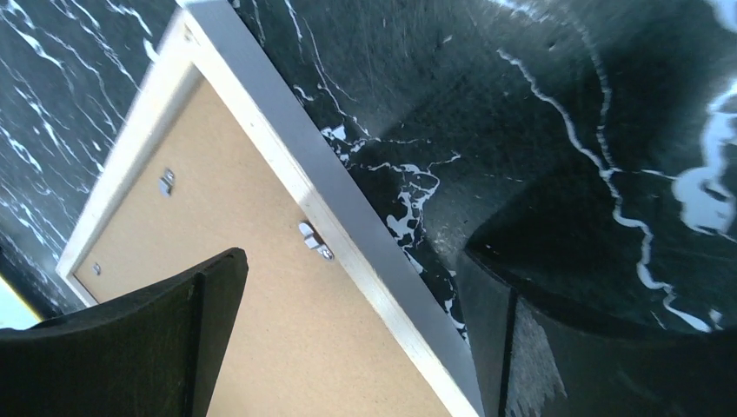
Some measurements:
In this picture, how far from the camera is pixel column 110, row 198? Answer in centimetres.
Its depth is about 26.9 centimetres.
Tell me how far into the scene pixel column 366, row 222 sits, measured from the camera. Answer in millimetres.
Looks like 161 millimetres.
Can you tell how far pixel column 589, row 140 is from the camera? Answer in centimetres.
Pixel column 589, row 140 sits about 10.9 centimetres away.
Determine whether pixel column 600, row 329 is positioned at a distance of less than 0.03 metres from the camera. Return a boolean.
false
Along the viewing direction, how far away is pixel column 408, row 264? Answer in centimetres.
Around 16.8 centimetres.
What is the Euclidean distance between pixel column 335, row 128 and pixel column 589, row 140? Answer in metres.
0.090 metres
